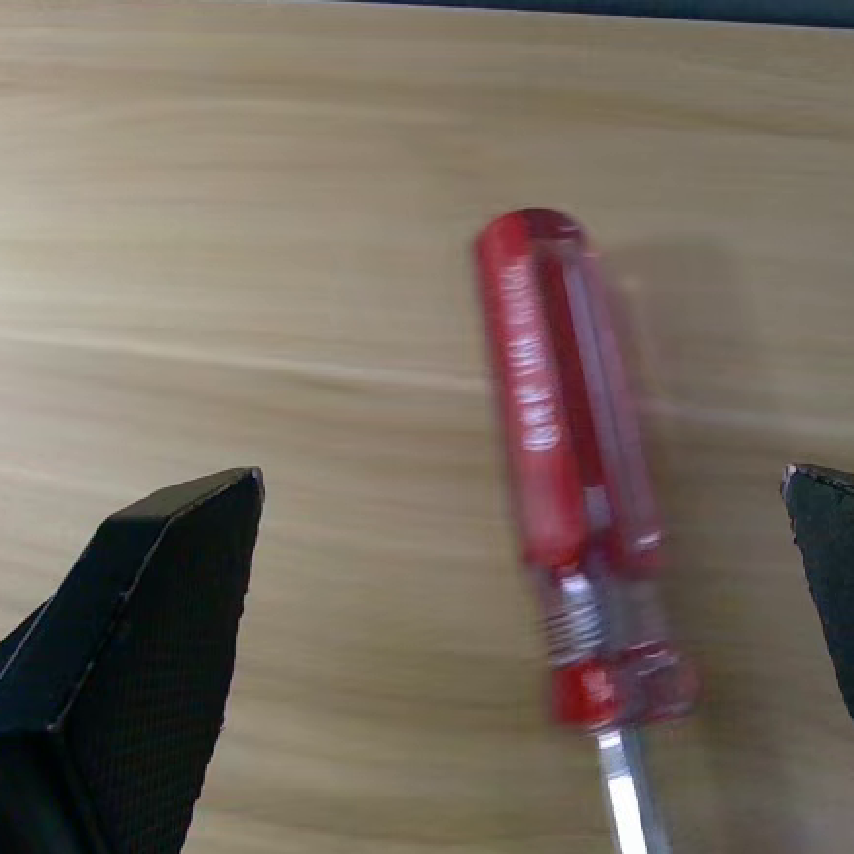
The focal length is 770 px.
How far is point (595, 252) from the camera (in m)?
0.158
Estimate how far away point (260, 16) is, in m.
0.203
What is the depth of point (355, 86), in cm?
18.7
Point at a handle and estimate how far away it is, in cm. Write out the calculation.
Position in the image: (562, 461)
Opposite edges: (526, 210), (630, 724)
Size in the image = sqrt((630 - 526)^2 + (724 - 210)^2) = 524 px
True size: about 9.5 cm
Distance = focal length * true size / size in the image = 770 * 9.5 / 524 = 14.0 cm
